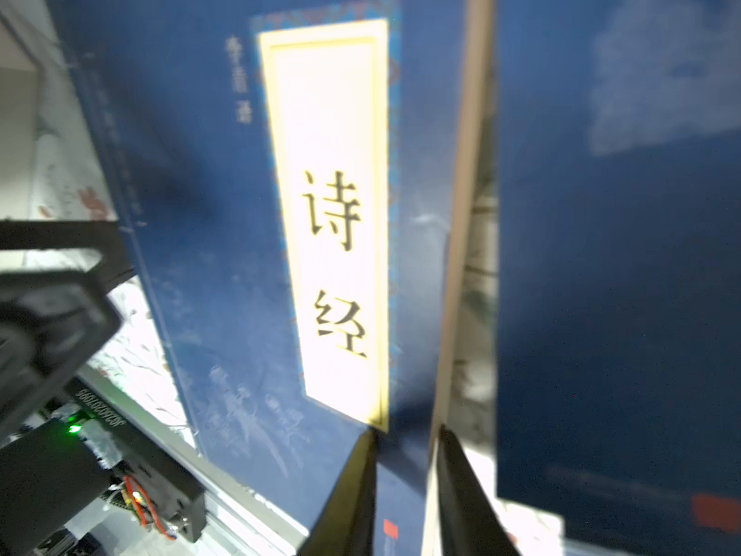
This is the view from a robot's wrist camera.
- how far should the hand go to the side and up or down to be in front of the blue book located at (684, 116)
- You'd go 42 mm to the right and 86 mm up.
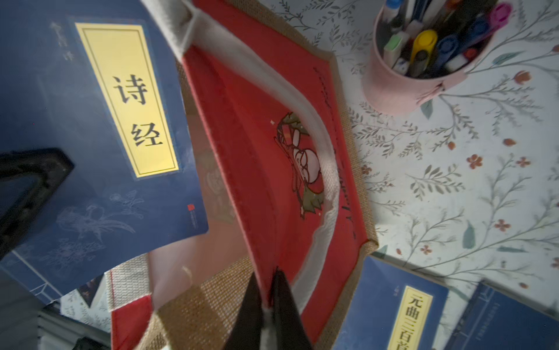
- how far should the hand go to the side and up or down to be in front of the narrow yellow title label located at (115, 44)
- You'd go 83 mm to the left and 98 mm up.
